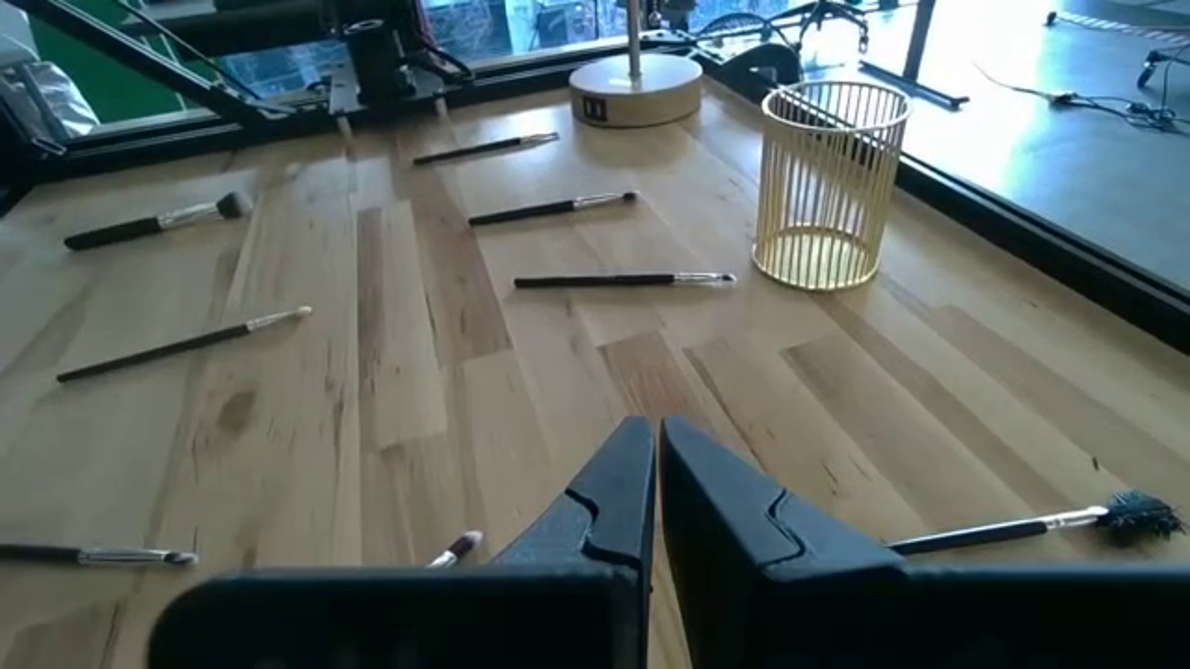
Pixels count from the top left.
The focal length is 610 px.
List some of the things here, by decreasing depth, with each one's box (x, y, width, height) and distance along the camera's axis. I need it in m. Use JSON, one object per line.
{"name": "round wooden lamp base", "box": [569, 54, 134, 74], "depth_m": 0.582}
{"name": "black makeup brush", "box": [63, 193, 188, 58], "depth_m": 0.504}
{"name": "gold wire basket", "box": [753, 80, 158, 212], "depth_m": 0.323}
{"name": "black makeup brush", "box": [0, 544, 199, 23], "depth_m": 0.258}
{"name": "black makeup brush", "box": [428, 530, 55, 39], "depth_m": 0.245}
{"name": "black makeup brush", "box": [887, 491, 297, 65], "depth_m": 0.230}

